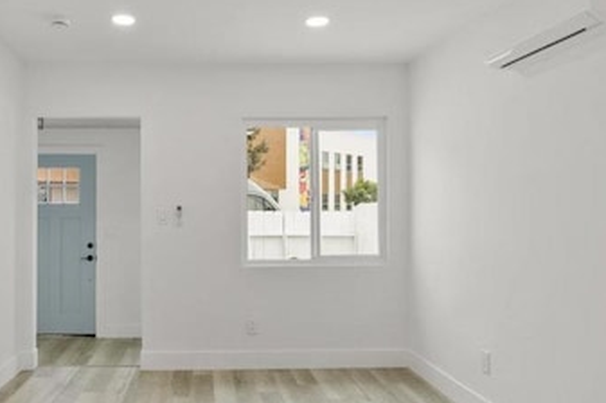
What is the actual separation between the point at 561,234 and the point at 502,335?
32.4 inches

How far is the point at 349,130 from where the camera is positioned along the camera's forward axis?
5.24 m

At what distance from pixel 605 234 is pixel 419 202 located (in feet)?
7.29

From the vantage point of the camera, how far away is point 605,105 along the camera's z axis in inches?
110

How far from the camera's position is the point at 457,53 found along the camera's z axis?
14.2 ft

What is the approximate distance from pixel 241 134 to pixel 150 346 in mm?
1849

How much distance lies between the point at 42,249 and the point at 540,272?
16.1ft

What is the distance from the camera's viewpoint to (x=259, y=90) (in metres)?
5.02

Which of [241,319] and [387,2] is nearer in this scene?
[387,2]

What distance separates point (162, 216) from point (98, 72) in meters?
1.25

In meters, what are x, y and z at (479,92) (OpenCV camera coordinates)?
(1.05, -0.66, 4.00)

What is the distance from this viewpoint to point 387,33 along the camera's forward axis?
4.31m

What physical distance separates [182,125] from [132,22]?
1234 mm

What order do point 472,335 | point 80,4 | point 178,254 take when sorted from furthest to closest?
point 178,254 → point 472,335 → point 80,4

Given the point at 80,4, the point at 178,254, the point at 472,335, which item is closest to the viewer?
the point at 80,4

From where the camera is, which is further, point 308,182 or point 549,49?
point 308,182

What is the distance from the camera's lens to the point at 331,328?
508 cm

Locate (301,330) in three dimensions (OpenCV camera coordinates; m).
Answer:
(-0.03, 1.04, 5.03)

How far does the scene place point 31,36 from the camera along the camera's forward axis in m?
4.02

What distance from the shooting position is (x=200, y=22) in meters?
3.84

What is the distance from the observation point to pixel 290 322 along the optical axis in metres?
5.02

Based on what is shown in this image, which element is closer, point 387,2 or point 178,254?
point 387,2

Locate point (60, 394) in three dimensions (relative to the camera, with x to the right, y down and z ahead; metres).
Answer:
(-1.66, 1.33, 4.04)
